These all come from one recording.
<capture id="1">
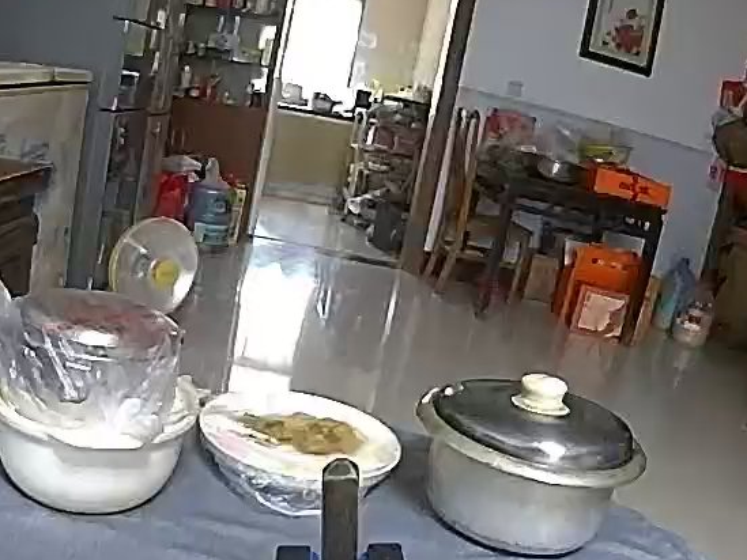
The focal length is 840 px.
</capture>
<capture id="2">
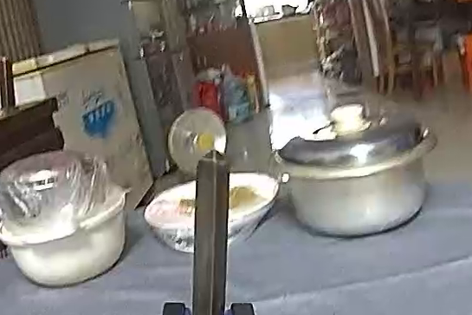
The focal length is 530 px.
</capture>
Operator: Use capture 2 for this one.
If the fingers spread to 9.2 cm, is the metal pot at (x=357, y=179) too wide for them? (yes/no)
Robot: Yes.
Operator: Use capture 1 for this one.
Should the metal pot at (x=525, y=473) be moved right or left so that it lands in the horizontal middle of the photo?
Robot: Left.
